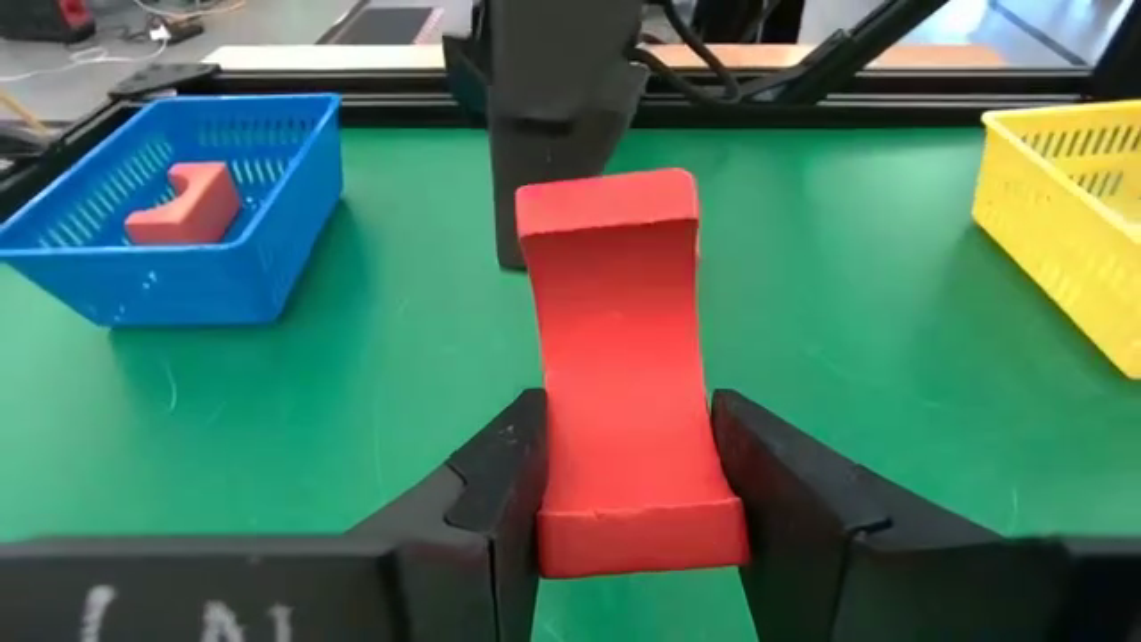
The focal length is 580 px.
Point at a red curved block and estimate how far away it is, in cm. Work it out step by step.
Pixel: (639, 514)
Endpoints: (614, 177), (645, 568)
Size in the image = √((645 − 614)² + (568 − 177)²) = 392 px
Physical size ≈ 6.0 cm
Depth = focal length × physical size / size in the image = 580 × 6.0 / 392 = 8.9 cm
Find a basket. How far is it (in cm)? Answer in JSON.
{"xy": [220, 284], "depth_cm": 25.0}
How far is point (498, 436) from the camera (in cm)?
8.5
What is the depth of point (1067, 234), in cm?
25.4
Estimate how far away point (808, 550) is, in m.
0.068
